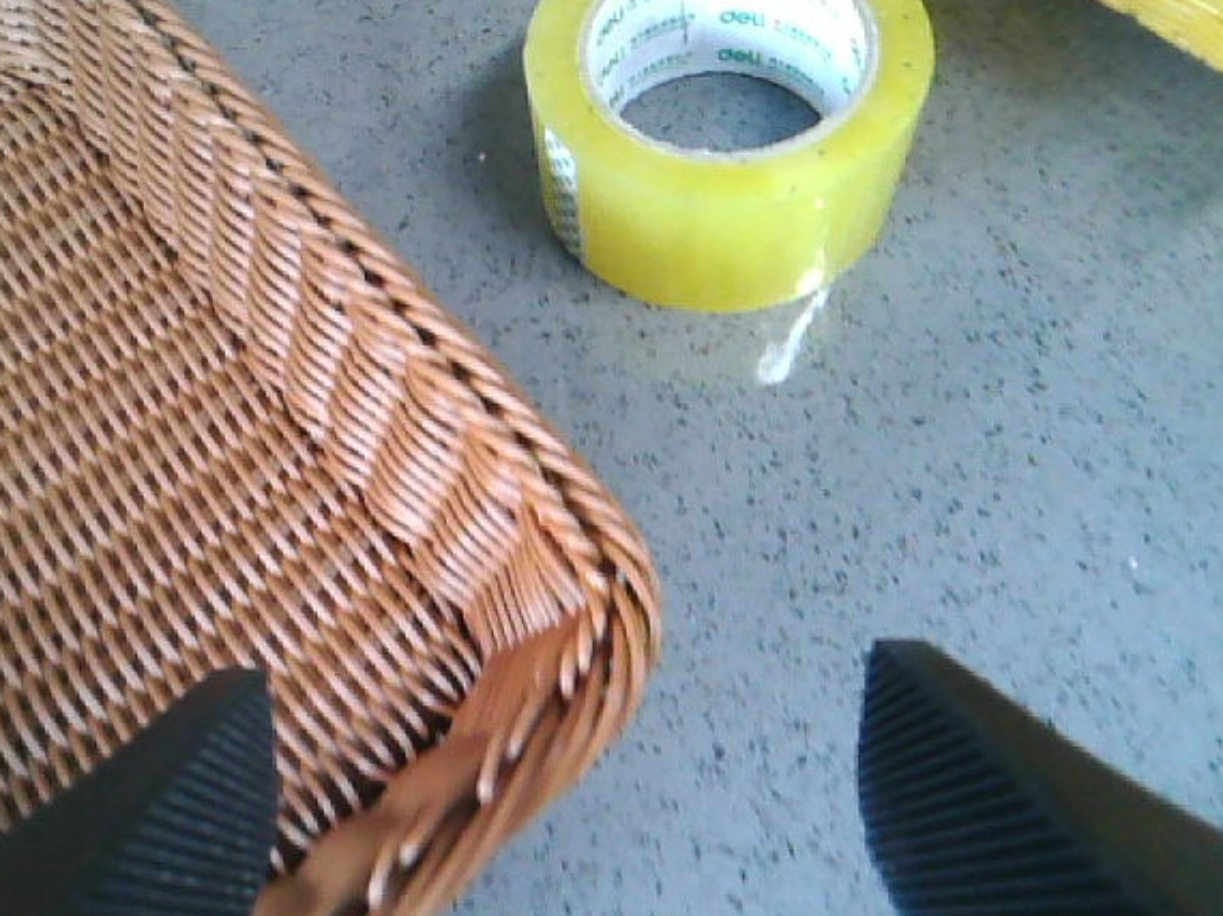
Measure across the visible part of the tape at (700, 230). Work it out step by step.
Actual size ≈ 10.0 cm
Edges: (537, 148), (908, 148)
Size in pixels = 908 - 537 = 371 px
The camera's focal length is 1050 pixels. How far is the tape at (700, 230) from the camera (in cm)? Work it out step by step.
Distance from the camera = focal length · actual size / size in pixels = 1050 · 10.0 / 371 = 28.3 cm
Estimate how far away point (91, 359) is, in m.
0.298
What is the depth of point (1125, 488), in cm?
27.5
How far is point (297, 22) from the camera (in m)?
0.372
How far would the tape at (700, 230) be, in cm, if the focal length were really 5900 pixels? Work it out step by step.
Distance from the camera = focal length · actual size / size in pixels = 5900 · 10.0 / 371 = 159.0 cm
